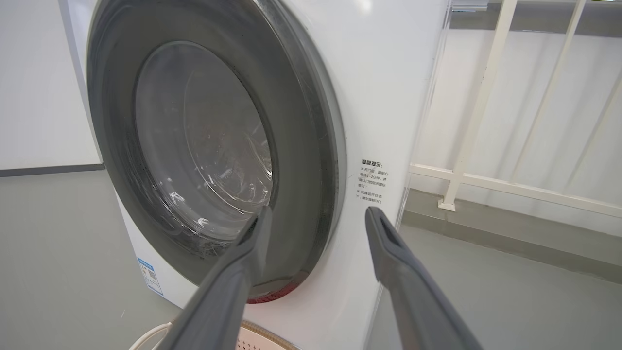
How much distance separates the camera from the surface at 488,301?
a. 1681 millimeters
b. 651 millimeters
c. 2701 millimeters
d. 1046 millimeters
b.
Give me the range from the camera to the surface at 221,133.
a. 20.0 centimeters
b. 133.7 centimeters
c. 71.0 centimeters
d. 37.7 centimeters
d.
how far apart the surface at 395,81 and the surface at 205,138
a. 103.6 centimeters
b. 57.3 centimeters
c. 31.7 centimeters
c.
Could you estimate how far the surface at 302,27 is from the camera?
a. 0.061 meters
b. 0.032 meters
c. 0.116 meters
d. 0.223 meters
d.
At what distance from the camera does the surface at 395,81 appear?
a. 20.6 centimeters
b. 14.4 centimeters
a.
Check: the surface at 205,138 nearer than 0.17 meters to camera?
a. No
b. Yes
a.
